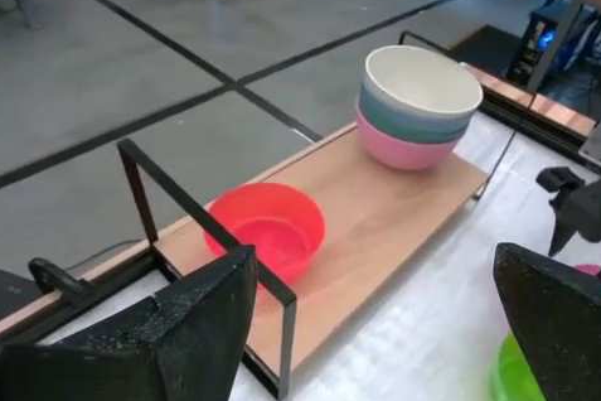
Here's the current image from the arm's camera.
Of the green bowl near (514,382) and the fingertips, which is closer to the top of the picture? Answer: The fingertips are closer to the top edge than the green bowl near (514,382).
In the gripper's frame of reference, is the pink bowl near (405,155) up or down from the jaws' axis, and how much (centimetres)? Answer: In the gripper's frame, the vertical correction needed to align with the pink bowl near (405,155) is 7.7 centimetres down.
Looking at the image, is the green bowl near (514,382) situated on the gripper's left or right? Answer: Right.
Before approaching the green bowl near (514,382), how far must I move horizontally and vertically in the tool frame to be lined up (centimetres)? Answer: You'd move 16.5 centimetres to the right and 26.5 centimetres down.
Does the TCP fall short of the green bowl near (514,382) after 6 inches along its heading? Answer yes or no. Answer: Yes
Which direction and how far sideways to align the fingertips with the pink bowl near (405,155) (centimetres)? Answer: Probably 6.9 centimetres to the right.
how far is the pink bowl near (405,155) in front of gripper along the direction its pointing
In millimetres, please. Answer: Still 402 millimetres.
